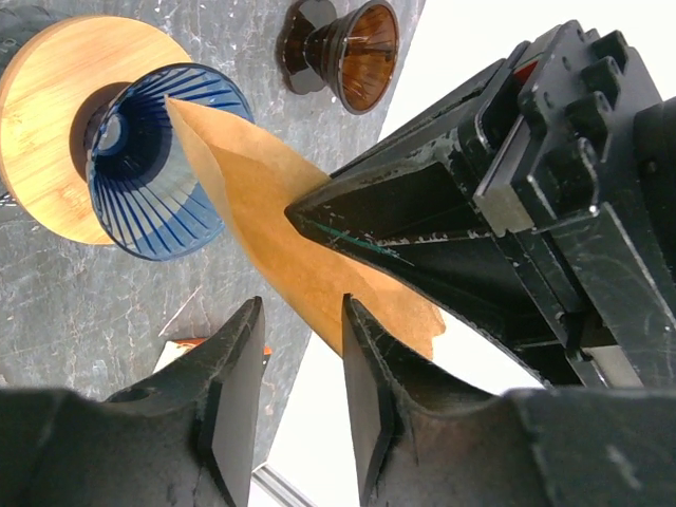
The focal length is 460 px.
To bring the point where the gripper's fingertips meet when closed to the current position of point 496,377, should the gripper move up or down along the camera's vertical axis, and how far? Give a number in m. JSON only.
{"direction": "down", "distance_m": 0.159}

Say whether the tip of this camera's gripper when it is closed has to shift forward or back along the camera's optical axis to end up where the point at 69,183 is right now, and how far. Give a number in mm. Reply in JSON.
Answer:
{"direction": "forward", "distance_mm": 71}

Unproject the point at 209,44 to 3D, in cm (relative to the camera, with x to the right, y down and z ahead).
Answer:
(-11.0, -17.8, 38.2)

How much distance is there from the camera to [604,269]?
0.082 m

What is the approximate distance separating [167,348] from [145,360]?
0.026 m

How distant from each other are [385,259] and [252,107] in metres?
0.355

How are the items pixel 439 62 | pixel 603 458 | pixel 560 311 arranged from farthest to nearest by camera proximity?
pixel 439 62, pixel 560 311, pixel 603 458

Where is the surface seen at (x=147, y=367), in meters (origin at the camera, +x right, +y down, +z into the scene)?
(-0.204, 0.121, 0.472)

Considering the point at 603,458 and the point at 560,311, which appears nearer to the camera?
the point at 603,458

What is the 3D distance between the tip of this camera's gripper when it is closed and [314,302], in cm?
1.2

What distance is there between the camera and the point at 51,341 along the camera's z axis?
0.364m

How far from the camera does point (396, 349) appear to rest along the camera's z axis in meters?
0.100

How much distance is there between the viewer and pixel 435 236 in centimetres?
12.1

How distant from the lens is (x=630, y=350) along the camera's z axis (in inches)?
3.55

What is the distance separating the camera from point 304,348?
775 millimetres

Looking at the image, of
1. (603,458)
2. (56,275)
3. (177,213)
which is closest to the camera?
(603,458)

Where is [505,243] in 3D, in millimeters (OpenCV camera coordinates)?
(36, -2, 101)

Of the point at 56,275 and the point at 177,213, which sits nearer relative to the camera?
the point at 177,213

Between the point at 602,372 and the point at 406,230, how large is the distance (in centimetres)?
5.8

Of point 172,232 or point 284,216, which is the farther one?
point 172,232

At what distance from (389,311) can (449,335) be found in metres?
0.555

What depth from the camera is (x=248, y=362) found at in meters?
0.098

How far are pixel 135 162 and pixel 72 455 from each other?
0.846ft

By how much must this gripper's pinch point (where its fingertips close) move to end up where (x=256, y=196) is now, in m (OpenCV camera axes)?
(-0.017, -0.037, 0.009)

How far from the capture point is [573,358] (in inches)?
3.97

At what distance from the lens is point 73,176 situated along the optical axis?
0.724 ft

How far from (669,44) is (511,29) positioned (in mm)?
178
